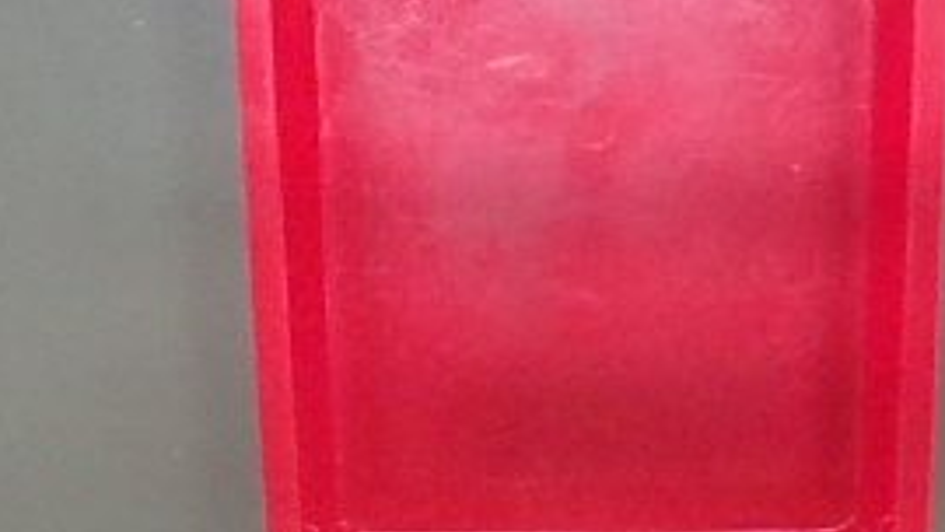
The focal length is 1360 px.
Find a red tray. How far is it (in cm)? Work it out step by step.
Pixel: (593, 26)
Opposite edges: (249, 190), (942, 184)
Apparent size = sqrt((942 - 249)**2 + (190 - 184)**2) = 693 px
Actual size ~ 26.2 cm
Depth = focal length * actual size / apparent size = 1360 * 26.2 / 693 = 51.4 cm
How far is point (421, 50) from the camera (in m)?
0.53
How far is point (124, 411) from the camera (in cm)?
56.0
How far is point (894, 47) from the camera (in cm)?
51.7
